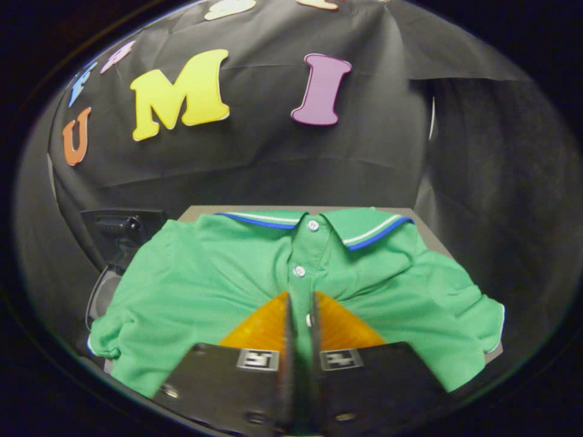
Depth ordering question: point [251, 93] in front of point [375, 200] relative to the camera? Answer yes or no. yes
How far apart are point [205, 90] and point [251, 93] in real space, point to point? Roughly 14.9 cm in a straight line.
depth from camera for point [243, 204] I'd say 66.1 cm.
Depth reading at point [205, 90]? 41.4 cm or so.
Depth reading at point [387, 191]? Point [387, 191] sits about 61.5 cm away.
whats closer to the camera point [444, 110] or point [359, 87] It looks like point [444, 110] is nearer.
